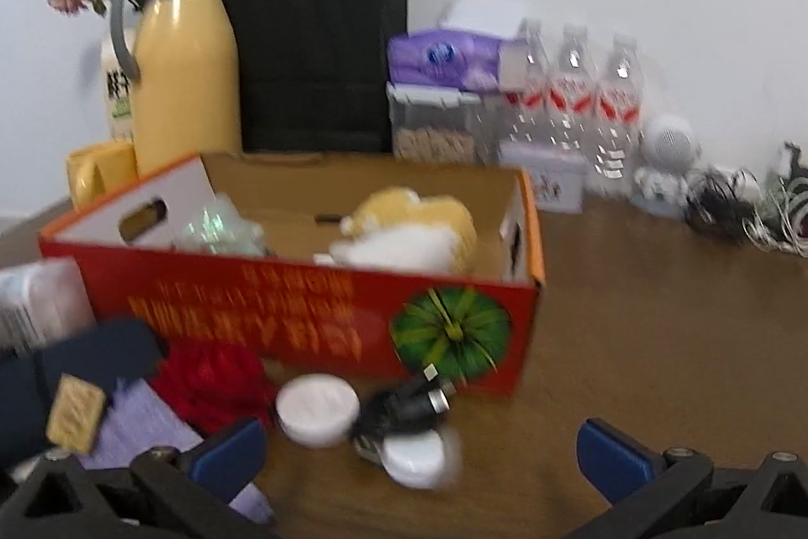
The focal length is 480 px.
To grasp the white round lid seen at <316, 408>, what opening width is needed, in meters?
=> 0.04 meters
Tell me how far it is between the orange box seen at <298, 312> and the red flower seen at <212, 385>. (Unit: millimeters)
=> 61 millimeters
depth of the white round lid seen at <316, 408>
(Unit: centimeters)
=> 23 centimeters
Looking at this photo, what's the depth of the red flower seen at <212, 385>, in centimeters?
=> 20 centimeters
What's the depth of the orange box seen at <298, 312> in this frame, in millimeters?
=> 242 millimeters
